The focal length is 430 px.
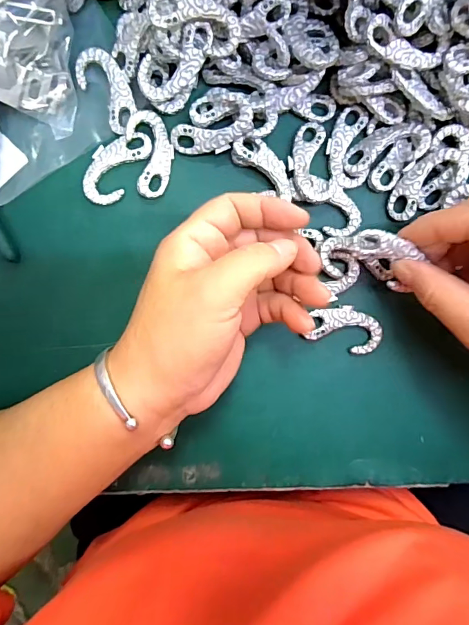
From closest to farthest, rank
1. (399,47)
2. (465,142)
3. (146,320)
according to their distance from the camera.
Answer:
(146,320) → (399,47) → (465,142)

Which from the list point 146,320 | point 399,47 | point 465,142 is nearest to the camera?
point 146,320

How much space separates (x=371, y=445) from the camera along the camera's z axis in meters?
0.278

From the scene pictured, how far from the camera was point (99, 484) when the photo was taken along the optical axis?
0.714 feet

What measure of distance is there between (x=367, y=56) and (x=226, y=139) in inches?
3.44

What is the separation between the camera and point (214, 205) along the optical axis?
21.5cm

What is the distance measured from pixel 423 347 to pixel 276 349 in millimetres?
92

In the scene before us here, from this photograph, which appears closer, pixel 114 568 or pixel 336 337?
pixel 114 568

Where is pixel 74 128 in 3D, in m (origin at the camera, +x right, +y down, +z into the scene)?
(-0.096, -0.111, 0.248)

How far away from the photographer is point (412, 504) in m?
0.367

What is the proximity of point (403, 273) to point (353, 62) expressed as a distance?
0.119 meters

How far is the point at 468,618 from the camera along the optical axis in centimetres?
19.6

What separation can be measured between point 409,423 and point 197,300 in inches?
6.85

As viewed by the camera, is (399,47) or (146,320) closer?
(146,320)

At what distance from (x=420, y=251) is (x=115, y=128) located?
0.188 m

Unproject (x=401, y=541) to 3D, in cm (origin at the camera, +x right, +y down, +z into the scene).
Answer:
(8.2, 11.2, 22.5)

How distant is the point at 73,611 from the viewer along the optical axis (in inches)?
7.36

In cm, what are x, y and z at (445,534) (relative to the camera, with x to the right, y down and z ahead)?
(10.7, 11.2, 23.3)

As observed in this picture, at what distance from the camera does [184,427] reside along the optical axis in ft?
0.881

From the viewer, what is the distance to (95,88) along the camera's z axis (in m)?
0.249

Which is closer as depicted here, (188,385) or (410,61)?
(188,385)

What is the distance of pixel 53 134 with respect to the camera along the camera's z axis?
24.6cm

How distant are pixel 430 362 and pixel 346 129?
0.153m
